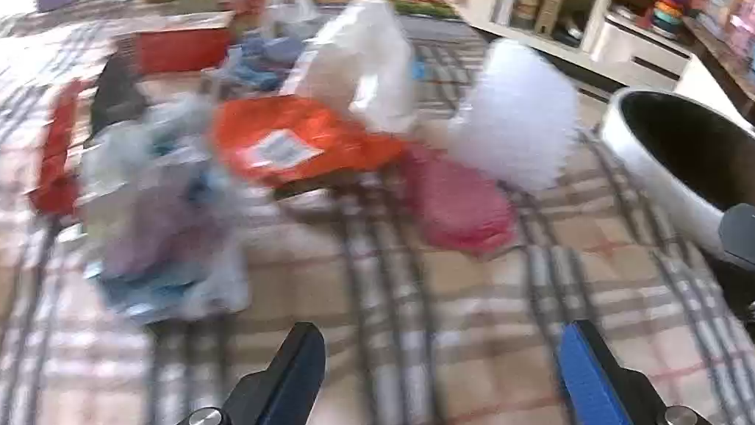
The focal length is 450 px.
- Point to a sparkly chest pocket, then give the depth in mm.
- can't see any sparkly chest pocket
- Locate a red box with one point.
- [179, 48]
